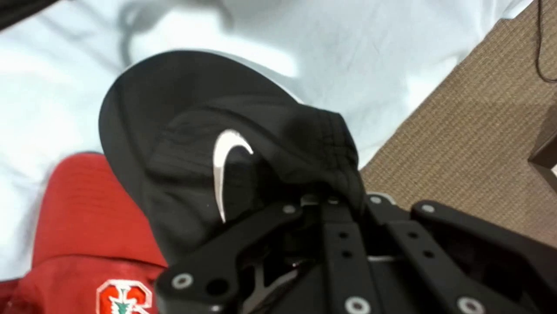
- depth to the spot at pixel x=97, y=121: 22.3 centimeters.
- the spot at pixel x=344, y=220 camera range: 11.3 centimeters.
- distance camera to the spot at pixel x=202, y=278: 8.7 centimeters.
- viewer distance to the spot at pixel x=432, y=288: 7.6 centimeters.
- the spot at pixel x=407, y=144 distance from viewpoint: 121.7 centimeters.
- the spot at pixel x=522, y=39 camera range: 113.2 centimeters.
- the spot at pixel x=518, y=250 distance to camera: 9.7 centimeters.
